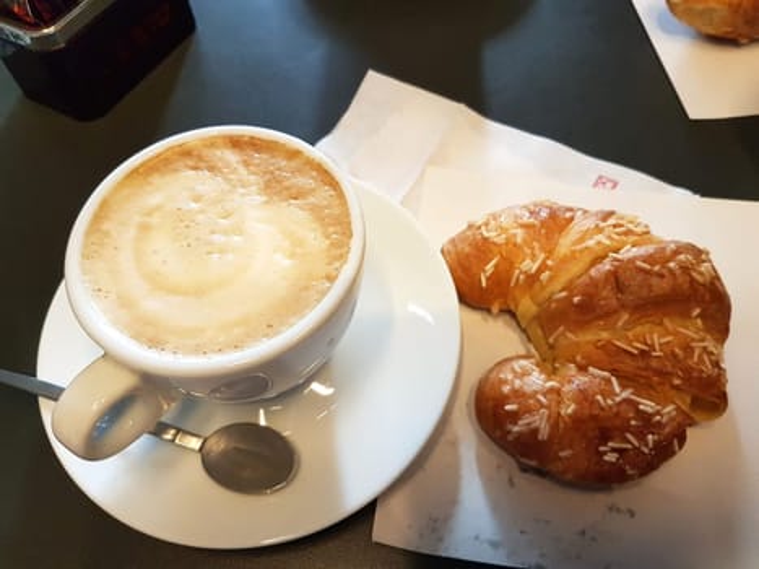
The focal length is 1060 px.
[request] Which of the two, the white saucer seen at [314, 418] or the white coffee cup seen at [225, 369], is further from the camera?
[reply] the white saucer
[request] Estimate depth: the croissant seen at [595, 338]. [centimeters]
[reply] approximately 39.7 cm
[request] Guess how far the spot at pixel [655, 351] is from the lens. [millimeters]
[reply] approximately 388 mm
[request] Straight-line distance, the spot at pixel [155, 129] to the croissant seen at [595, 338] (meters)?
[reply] approximately 0.244 m
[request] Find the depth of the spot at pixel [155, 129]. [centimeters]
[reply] approximately 51.8 cm
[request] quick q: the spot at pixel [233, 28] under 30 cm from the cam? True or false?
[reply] false
